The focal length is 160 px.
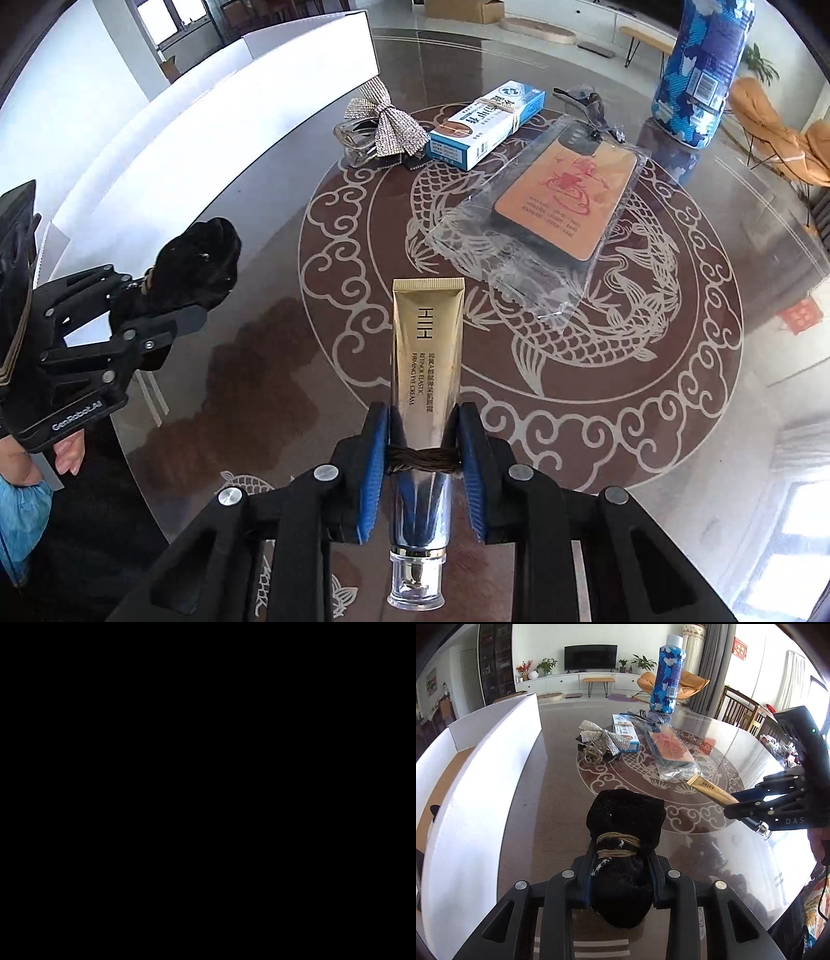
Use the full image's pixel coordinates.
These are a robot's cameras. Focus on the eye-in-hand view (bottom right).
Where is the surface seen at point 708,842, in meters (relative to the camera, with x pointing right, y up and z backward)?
(0.123, -0.053, -0.189)

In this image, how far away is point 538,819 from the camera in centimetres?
18.9

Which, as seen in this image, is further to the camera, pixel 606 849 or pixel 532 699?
pixel 532 699

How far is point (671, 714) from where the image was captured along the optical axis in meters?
0.458

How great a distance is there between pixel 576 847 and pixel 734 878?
0.211 meters

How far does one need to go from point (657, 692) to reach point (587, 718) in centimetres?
24.0

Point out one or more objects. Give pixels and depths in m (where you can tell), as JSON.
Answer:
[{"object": "silver bow hair clip", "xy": [602, 738], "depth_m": 0.238}, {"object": "tall white cardboard box", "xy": [480, 779]}, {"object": "blue-and-white carton", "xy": [625, 732], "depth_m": 0.295}, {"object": "bagged phone case", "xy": [671, 748], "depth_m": 0.298}, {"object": "blue camouflage bottle", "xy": [667, 678], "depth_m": 0.352}]

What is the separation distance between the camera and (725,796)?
170mm

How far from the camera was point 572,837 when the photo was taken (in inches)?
7.07

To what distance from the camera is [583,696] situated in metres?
2.063

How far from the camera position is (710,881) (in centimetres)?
15.5

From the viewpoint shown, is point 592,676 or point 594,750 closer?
point 594,750

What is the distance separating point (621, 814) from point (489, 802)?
0.145 meters

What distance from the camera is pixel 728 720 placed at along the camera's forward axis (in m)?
1.701

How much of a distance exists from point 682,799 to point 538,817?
0.687 ft

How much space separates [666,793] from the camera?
23.4 centimetres

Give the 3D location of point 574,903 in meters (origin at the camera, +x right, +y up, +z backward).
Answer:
(-0.021, -0.047, -0.062)
